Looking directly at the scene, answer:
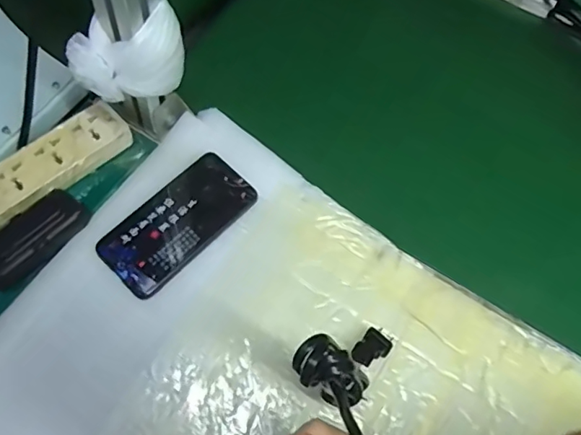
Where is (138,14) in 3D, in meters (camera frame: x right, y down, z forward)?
(-0.124, -0.166, 0.417)

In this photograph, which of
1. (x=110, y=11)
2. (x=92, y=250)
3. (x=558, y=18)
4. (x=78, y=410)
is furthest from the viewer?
(x=558, y=18)

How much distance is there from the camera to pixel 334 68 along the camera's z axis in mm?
730

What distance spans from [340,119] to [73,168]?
38.1 centimetres

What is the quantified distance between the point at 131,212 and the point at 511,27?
55.5 centimetres

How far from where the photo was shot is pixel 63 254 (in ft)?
1.64

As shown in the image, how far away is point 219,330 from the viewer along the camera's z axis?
0.48m

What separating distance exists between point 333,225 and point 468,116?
13.89 inches

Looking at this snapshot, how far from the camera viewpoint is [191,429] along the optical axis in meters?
0.45

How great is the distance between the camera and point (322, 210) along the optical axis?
54.3 centimetres

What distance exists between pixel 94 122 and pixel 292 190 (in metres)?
0.22

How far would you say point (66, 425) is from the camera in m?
0.44

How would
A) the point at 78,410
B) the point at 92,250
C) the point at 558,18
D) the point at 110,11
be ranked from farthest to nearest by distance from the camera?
the point at 558,18 → the point at 92,250 → the point at 78,410 → the point at 110,11

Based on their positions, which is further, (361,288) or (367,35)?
(367,35)

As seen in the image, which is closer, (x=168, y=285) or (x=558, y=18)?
(x=168, y=285)

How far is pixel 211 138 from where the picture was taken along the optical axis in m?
0.55

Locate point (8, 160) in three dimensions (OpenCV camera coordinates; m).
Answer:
(-0.284, -0.057, 0.512)

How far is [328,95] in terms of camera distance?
2.420 ft

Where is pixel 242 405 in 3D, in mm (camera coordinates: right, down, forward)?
(-42, 163, 463)

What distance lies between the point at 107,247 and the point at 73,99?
190 mm

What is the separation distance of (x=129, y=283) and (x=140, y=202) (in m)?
0.09

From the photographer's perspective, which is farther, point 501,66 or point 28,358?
point 501,66

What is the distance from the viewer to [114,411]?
0.45m
